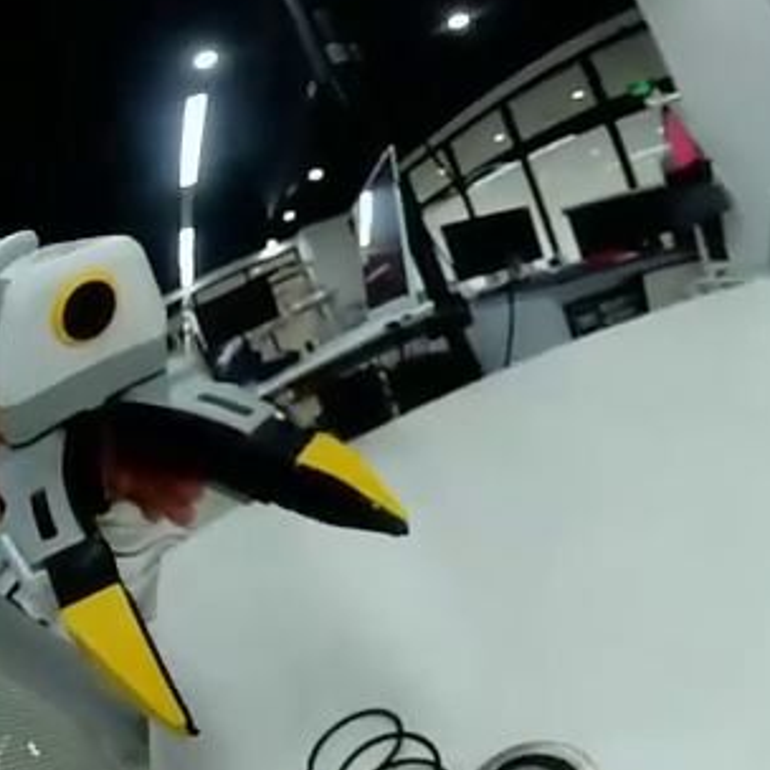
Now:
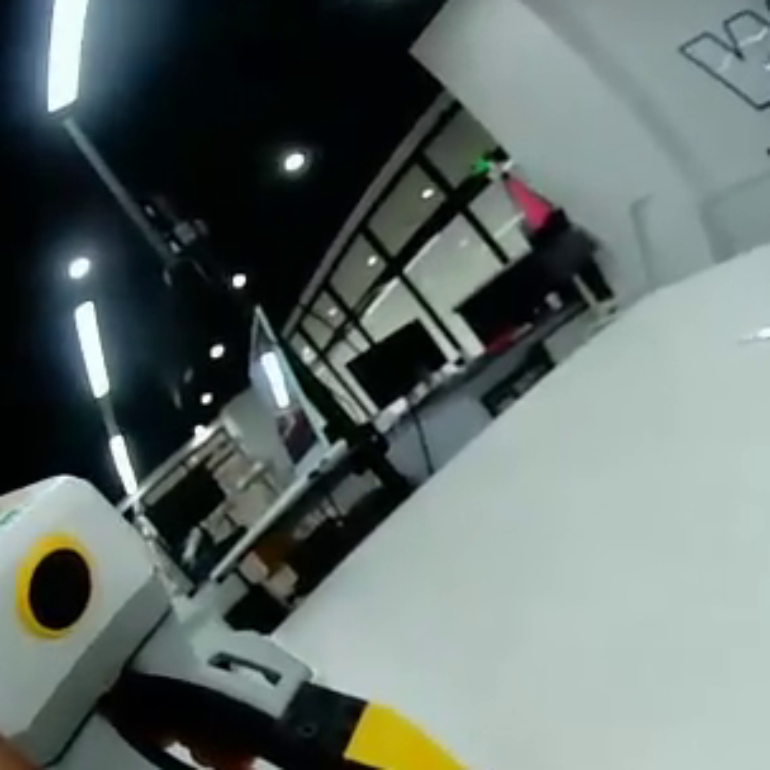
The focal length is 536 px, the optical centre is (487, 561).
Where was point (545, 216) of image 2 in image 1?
[691, 161]
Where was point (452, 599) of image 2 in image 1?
[507, 501]
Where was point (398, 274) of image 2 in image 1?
[521, 159]
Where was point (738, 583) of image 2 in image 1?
out of view
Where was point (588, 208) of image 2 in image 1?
[736, 171]
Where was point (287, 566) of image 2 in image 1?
[315, 396]
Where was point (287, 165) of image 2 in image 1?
[451, 23]
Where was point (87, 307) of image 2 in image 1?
[200, 99]
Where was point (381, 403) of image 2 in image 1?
[461, 274]
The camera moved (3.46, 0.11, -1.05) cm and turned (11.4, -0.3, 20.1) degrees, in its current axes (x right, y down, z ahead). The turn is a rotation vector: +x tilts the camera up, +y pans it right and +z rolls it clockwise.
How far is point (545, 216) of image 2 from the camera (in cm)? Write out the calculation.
Match in image 1: (691, 161)
Lens distortion: too large to triangulate
Depth: about 191.4 cm
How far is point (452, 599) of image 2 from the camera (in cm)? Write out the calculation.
Match in image 1: (507, 501)
Lens distortion: small
With the camera's turn undone = (507, 501) rotated by (-11.4, 0.3, -20.1) degrees = (506, 602)
Parallax in x = 506 - 452 = 54 px
Pixels from centre = 506 - 487 = 19 px
Depth = (focal length * move right - pixels from centre * move ahead) / parallax = (536 * 3.46 - 19 * (-1.05)) / 54 = (1854.56 - (-19.95)) / 54 = 1874.51 / 54 = 34.7 cm
